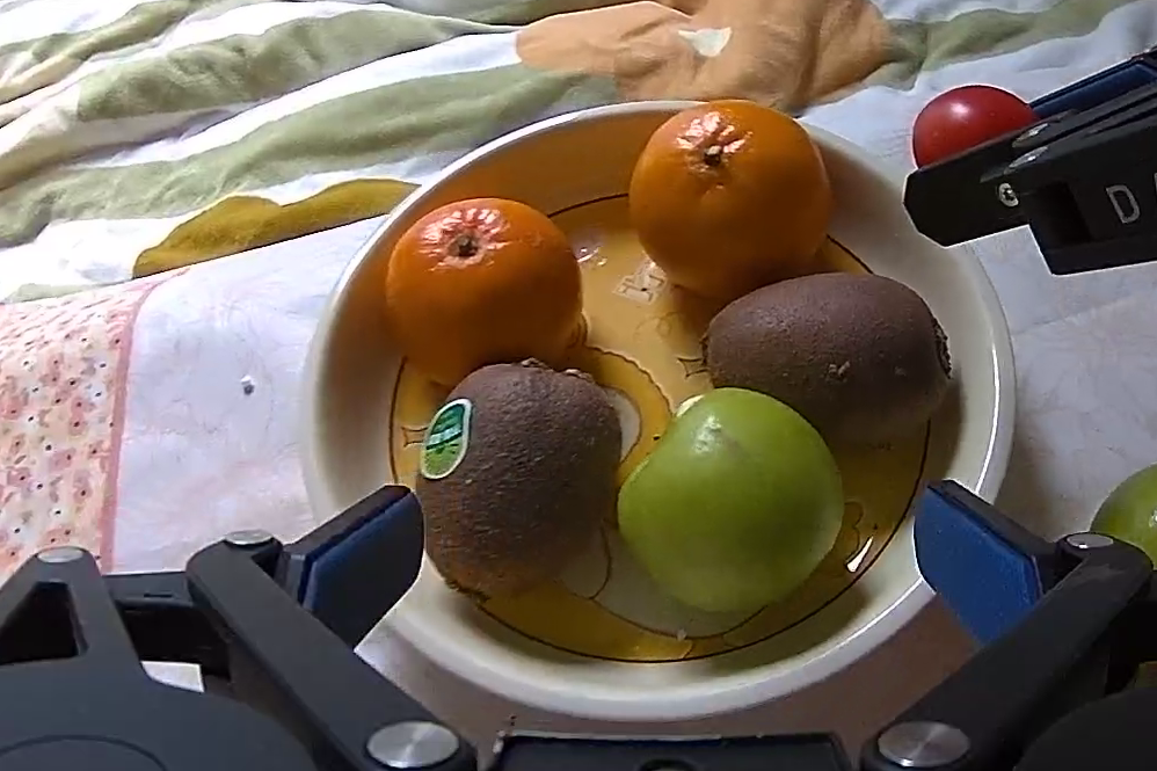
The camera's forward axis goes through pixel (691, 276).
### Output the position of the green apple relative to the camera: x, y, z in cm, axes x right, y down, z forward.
(1.4, 4.4, 18.8)

